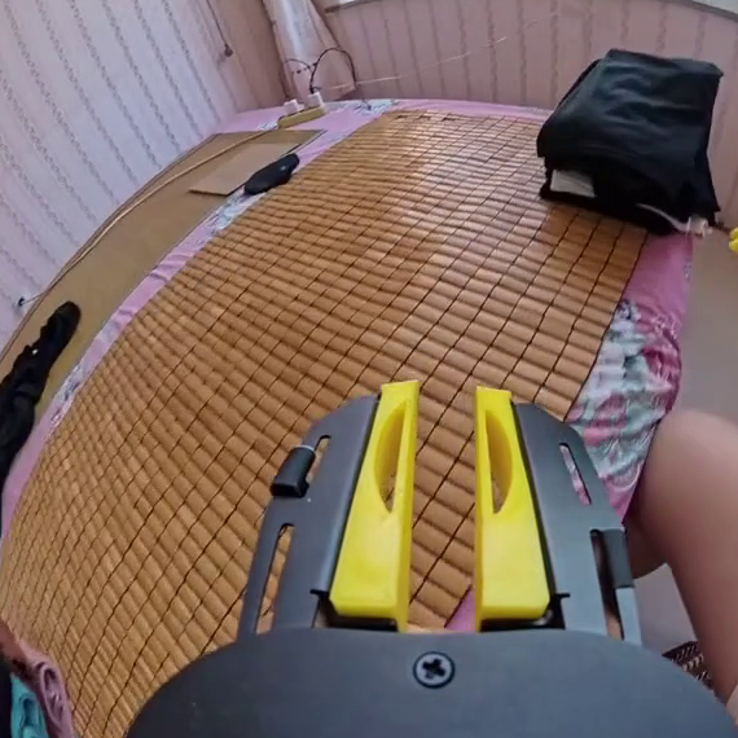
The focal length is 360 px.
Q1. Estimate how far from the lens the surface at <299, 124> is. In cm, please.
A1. 118.0 cm

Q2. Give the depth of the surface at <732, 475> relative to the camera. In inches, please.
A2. 9.3 in

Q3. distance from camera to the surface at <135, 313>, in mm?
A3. 792 mm

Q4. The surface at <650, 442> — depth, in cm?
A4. 33.1 cm

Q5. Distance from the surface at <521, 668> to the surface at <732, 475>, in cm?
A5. 40.2 cm

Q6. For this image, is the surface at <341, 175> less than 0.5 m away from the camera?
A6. no

